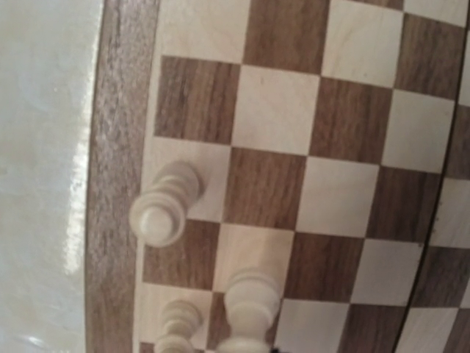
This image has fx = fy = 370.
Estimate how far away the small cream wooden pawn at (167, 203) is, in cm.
9.8
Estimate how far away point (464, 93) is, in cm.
13.7
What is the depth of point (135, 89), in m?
0.137
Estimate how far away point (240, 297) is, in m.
0.110
